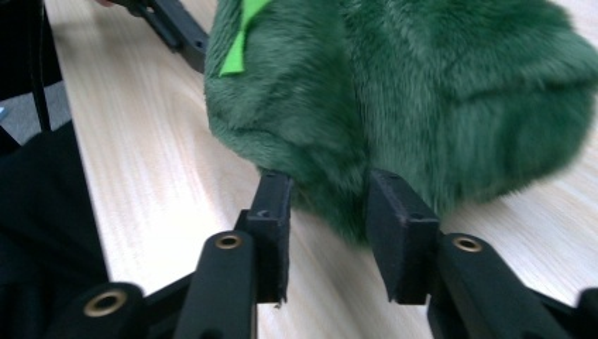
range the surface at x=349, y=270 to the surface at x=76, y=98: 228 mm.
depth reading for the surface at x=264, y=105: 120 mm.
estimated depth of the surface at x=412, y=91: 115 mm.
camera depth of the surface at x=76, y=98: 224 mm.
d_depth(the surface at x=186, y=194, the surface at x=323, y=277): 34 mm.
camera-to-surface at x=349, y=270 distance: 127 mm.
